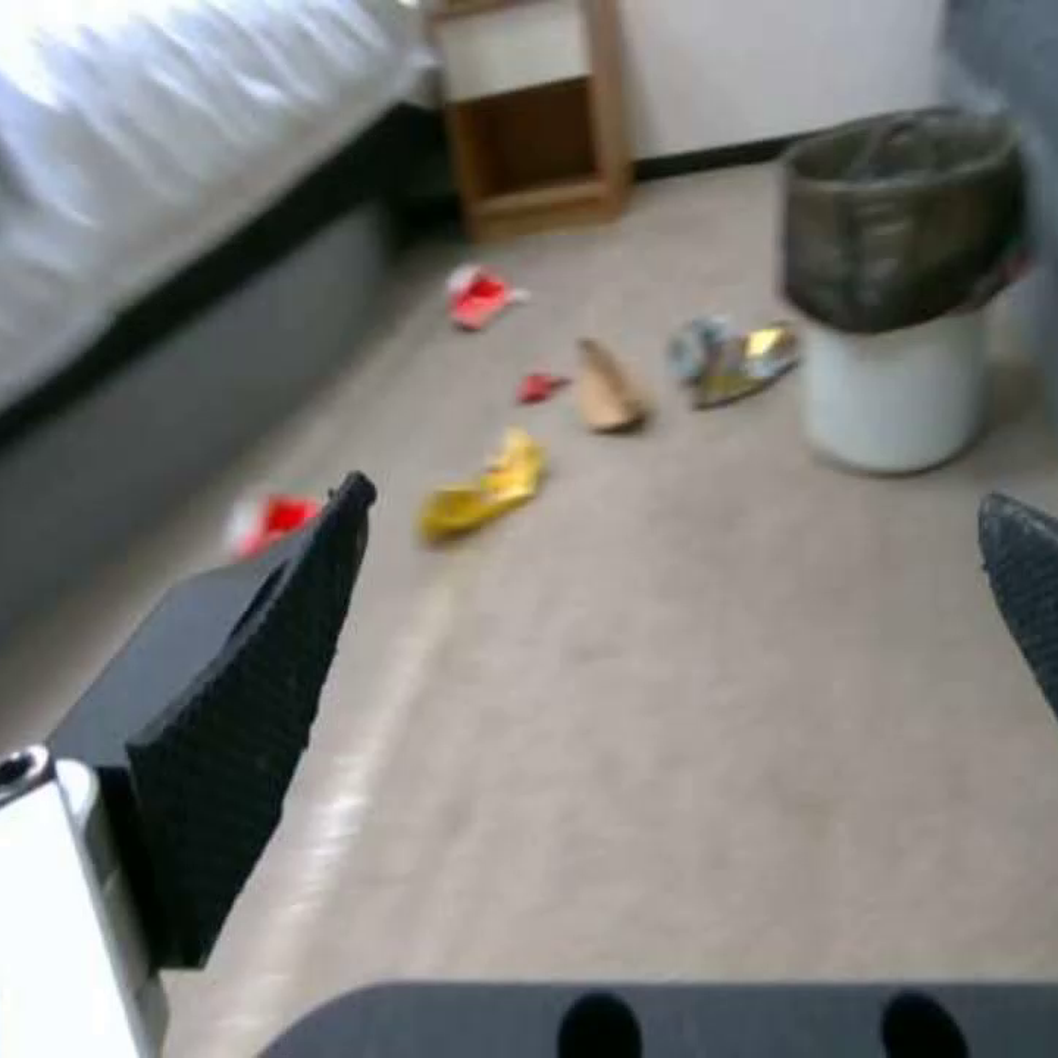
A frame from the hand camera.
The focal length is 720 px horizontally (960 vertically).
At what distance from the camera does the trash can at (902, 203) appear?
69.4 cm
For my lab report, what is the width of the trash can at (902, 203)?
22.1 cm
